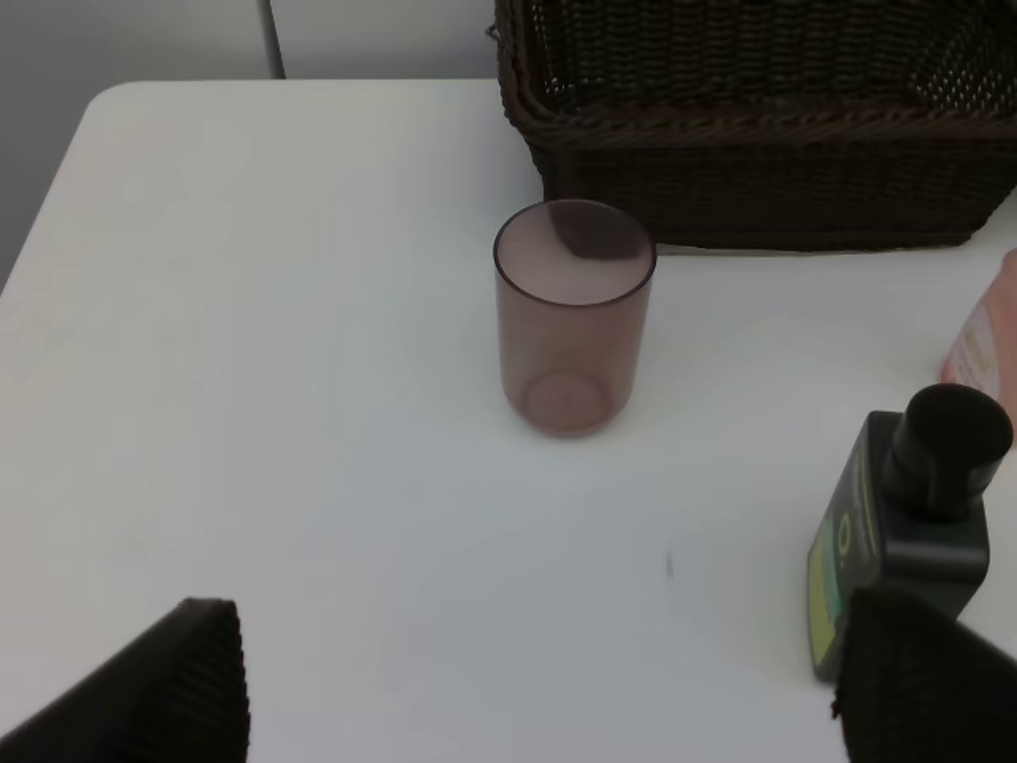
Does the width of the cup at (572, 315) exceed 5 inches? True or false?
False
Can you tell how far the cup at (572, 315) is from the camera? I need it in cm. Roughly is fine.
39 centimetres
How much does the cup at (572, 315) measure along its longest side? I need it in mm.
111 millimetres
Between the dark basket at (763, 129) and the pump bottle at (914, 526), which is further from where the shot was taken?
The dark basket
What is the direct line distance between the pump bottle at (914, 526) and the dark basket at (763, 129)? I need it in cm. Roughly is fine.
22 centimetres
